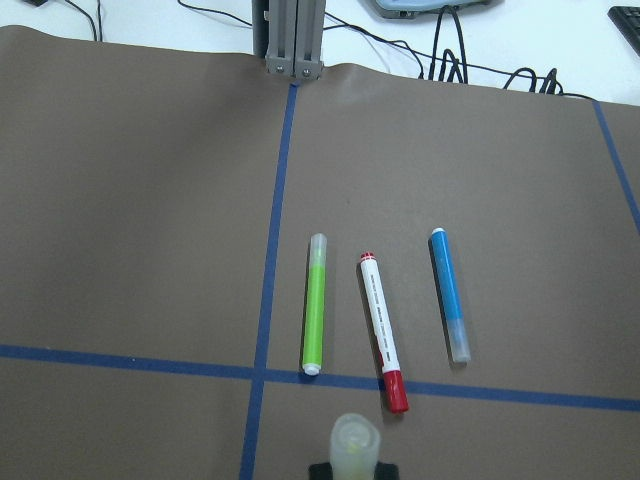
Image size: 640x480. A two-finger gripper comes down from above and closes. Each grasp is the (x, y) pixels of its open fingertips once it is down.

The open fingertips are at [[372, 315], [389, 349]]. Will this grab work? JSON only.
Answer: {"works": false, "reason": "too_narrow"}

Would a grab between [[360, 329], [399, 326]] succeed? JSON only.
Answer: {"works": true}

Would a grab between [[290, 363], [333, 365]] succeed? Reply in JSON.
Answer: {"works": false, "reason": "off_balance"}

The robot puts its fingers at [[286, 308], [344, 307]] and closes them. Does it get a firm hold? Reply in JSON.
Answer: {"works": true}

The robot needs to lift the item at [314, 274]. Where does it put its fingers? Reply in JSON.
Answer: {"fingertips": [[295, 299], [335, 303]]}

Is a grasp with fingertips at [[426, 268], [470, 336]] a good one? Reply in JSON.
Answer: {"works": false, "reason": "slips"}

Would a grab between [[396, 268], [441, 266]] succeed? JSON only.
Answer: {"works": false, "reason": "finger_hits_object"}

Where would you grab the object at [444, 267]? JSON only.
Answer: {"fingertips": [[428, 291], [465, 292]]}

